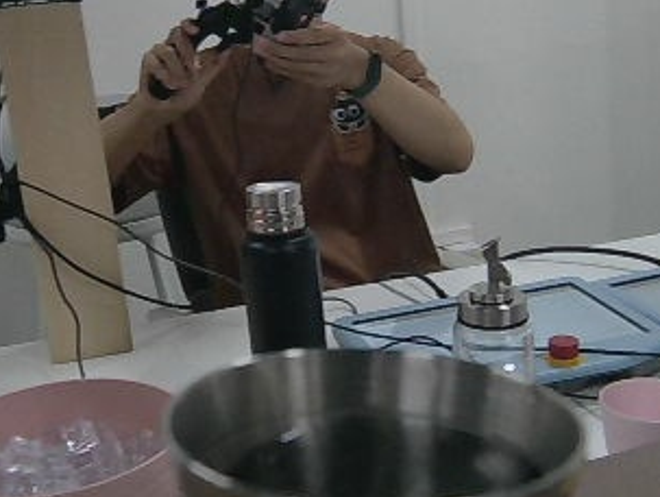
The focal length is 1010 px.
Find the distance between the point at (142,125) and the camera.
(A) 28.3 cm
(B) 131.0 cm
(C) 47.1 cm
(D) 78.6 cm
B
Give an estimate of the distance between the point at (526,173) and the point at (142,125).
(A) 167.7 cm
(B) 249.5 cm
A
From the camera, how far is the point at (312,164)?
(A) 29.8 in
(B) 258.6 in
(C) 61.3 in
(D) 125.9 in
C
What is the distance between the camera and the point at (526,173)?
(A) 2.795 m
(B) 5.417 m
A
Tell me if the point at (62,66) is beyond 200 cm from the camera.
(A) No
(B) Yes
A
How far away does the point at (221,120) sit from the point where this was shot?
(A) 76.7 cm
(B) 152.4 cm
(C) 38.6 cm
B
